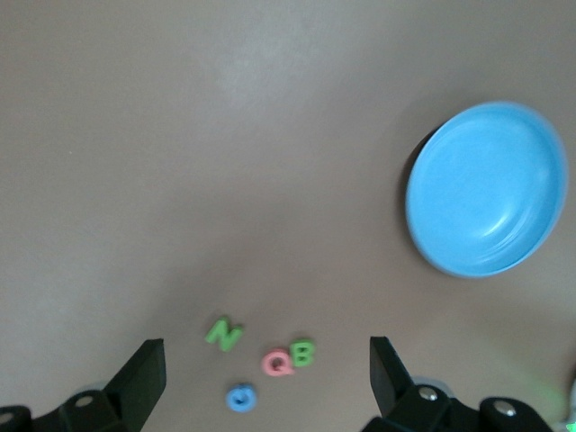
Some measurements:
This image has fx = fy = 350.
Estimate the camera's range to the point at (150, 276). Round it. 15 in
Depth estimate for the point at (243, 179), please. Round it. 15 in
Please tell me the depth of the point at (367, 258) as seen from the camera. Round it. 16 in
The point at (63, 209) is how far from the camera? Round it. 14 in
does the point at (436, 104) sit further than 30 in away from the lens No
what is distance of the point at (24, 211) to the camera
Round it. 14 in
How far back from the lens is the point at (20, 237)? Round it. 14 in
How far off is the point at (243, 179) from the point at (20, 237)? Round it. 9 in
